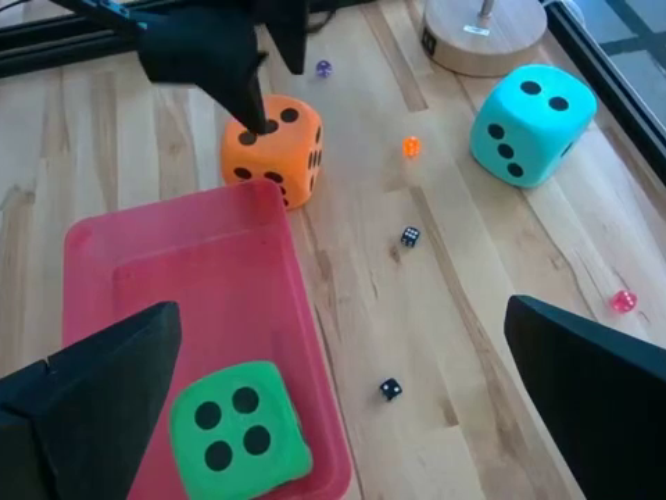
In distance from the camera, the green die located at (240, 450) compared with the pink bin located at (194, 250) is closer.
If the robot picked up the teal die located at (540, 106), it would carry it to the orange die located at (278, 157) by moving it to the left in the frame.
The way the pink bin located at (194, 250) must go, vertically in the frame, to land at the orange die located at (278, 157) is up.
